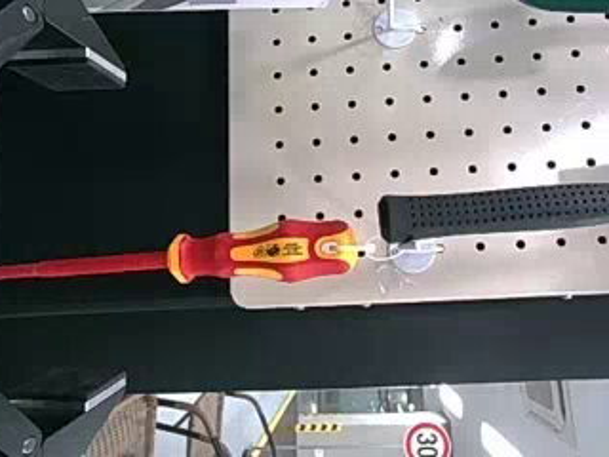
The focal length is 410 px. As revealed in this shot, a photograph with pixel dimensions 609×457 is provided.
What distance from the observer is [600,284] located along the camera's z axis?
0.905ft

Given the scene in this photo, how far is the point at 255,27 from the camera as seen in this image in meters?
0.352

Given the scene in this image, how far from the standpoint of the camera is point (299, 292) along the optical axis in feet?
0.977

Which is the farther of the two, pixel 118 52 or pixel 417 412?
pixel 417 412

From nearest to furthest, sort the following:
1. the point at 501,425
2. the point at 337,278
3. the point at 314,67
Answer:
1. the point at 337,278
2. the point at 314,67
3. the point at 501,425

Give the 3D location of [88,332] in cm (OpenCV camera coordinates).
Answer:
(-17.9, 8.6, 34.9)

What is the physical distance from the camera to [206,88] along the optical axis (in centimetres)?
36.7

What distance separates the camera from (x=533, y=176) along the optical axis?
31.4cm

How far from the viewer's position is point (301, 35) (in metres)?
0.349

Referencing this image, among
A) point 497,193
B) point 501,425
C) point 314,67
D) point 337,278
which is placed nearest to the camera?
point 497,193

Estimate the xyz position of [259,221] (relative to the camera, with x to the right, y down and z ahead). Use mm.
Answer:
(-35, -5, 326)

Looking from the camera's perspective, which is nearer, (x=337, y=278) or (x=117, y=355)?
(x=337, y=278)

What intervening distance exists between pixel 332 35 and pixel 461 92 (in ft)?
0.387

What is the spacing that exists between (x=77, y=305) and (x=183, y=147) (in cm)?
15.9

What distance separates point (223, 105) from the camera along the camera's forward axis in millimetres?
364

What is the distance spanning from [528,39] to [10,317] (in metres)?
0.489

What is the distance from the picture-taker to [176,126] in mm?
364

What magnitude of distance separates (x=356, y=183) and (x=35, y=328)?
294 millimetres

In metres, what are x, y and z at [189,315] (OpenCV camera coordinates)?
(-0.094, 0.071, 0.344)

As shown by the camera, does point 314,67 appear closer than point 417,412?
Yes

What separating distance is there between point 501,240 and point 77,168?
1.156ft

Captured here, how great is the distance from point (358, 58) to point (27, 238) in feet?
1.053

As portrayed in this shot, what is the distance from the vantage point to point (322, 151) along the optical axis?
1.091 ft
